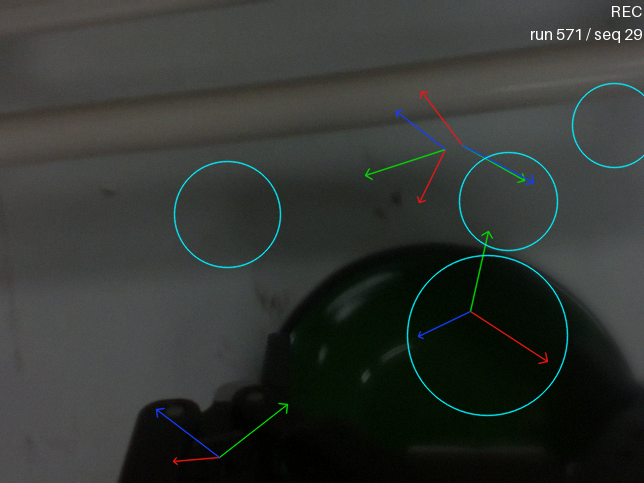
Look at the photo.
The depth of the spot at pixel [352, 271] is twenty-six centimetres.
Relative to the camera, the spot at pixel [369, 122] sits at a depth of twenty-two centimetres.
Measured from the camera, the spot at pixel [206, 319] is thirty-four centimetres away.
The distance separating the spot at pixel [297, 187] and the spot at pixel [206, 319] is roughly nine centimetres.
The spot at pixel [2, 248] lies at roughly thirty-seven centimetres from the camera.
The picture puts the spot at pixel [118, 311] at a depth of thirty-five centimetres.
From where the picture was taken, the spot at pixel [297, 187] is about thirty-four centimetres away.
